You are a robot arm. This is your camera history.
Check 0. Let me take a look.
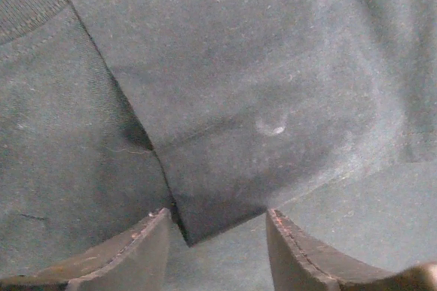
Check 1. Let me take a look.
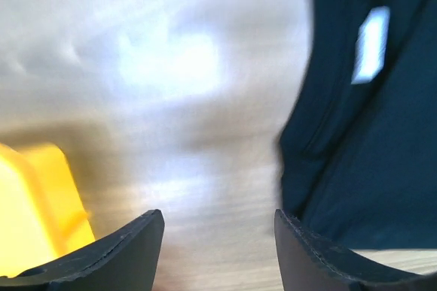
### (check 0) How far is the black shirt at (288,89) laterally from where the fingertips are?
3.7 cm to the right

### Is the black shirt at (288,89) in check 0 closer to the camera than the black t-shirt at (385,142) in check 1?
Yes

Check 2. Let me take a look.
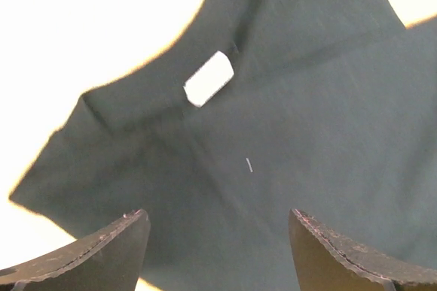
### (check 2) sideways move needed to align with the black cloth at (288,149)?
4.8 cm to the right

